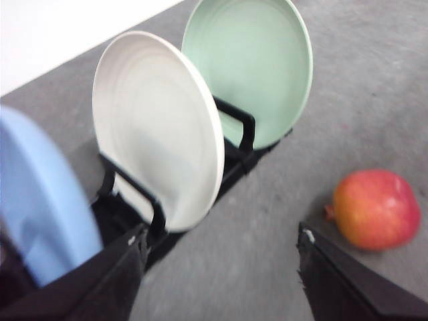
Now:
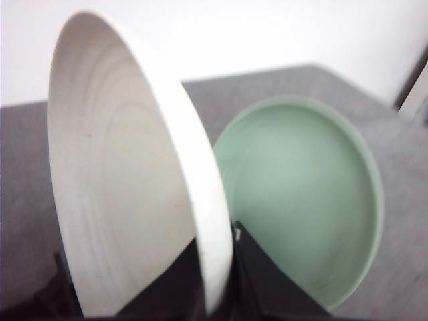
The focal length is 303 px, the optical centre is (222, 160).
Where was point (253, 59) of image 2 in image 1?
out of view
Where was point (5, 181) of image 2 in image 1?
hidden
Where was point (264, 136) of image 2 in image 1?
[216, 23]
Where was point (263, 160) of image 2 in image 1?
[222, 42]
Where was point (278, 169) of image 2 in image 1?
[235, 44]
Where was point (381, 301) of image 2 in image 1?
[347, 118]
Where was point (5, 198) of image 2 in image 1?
hidden
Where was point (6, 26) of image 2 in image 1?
out of view
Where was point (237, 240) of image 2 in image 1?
on the gripper
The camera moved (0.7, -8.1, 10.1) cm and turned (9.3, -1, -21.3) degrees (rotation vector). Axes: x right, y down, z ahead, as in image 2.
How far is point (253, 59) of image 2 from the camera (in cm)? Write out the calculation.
Same point in image 1: out of view, so can't triangulate
Estimated depth ≈ 76.1 cm
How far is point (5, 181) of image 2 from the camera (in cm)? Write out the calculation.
Same point in image 1: hidden, so can't triangulate
Estimated depth ≈ 39.4 cm
